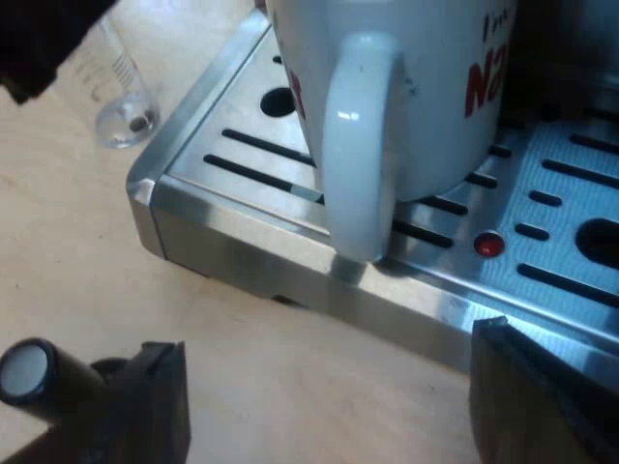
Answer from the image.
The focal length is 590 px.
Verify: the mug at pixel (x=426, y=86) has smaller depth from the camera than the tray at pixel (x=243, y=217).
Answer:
Yep
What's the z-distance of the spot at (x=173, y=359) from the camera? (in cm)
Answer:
11 centimeters
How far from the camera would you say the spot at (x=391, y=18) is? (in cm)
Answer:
16 centimeters
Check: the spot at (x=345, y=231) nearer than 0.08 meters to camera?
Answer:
Nope
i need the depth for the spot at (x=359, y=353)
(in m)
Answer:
0.27 meters
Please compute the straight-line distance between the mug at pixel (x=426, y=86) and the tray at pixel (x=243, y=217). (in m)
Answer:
0.10 meters
